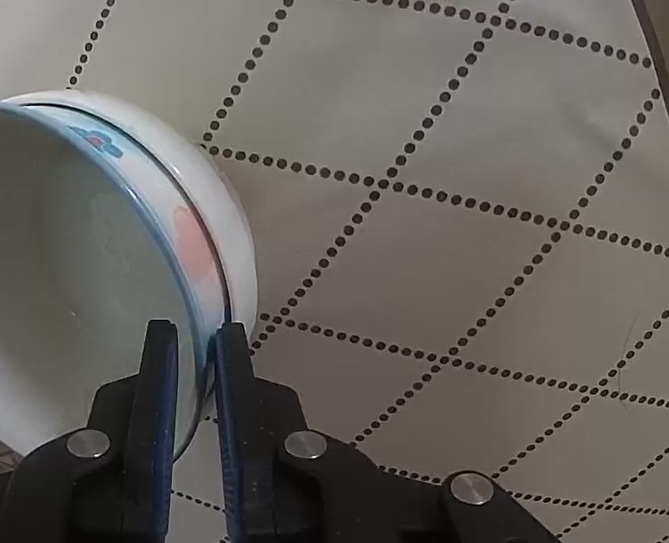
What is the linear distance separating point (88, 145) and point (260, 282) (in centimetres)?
10.0

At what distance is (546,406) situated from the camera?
0.194 metres

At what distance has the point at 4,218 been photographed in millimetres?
148

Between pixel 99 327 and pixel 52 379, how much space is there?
25 mm

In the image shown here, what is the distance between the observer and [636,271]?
169mm

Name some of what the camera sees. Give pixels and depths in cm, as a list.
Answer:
- plain white bowl (237,218): 14.0 cm
- blue-rimmed floral bowl (56,270): 16.6 cm

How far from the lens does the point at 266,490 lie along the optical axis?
0.074m

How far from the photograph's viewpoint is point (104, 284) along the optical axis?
0.544ft

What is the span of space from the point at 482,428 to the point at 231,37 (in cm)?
17.0

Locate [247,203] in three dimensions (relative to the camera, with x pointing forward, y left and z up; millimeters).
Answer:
(183, 30, 23)

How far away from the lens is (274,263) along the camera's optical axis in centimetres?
19.0

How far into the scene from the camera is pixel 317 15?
0.155 meters

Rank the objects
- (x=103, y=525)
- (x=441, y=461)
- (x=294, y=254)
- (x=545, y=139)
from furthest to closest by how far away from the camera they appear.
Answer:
(x=441, y=461) > (x=294, y=254) > (x=545, y=139) > (x=103, y=525)

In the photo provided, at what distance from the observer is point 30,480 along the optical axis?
0.062m

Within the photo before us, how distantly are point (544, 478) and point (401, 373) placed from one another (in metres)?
0.085

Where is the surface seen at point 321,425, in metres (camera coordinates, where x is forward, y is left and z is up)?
(0.213, 0.003, -0.062)

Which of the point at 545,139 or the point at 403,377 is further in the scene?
the point at 403,377

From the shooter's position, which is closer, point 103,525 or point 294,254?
point 103,525
